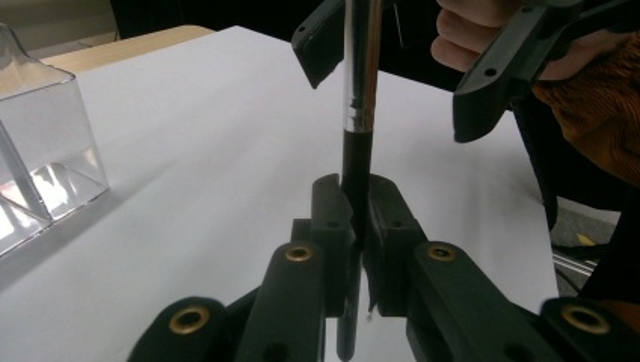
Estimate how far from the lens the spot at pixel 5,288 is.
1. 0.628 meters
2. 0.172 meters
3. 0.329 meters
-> 2
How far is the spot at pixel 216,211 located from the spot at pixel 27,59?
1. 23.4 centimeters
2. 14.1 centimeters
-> 2
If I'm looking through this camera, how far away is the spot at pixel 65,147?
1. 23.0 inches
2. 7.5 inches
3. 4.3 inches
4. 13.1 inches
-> 2
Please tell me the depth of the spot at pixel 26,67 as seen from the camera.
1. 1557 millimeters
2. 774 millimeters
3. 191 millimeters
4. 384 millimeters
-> 3
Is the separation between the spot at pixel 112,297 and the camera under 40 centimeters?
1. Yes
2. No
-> 1
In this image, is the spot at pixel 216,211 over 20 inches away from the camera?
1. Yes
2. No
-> 2
